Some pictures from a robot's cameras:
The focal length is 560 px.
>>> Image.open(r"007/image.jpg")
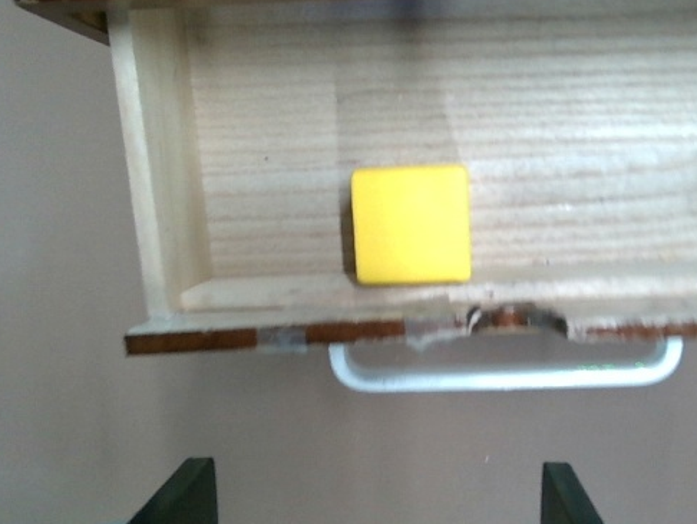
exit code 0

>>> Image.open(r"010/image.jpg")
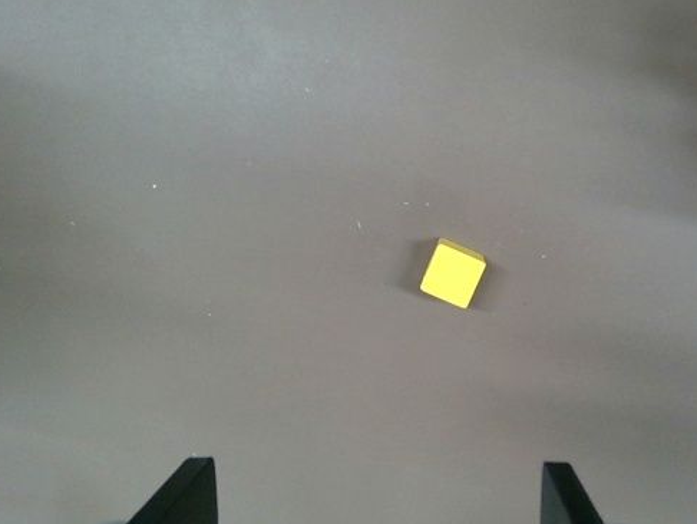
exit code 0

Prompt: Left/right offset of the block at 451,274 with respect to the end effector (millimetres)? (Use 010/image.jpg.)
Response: right by 44mm

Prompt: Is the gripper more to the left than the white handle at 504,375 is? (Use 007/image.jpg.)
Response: yes

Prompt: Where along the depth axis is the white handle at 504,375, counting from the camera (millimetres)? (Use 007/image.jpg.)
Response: 267mm

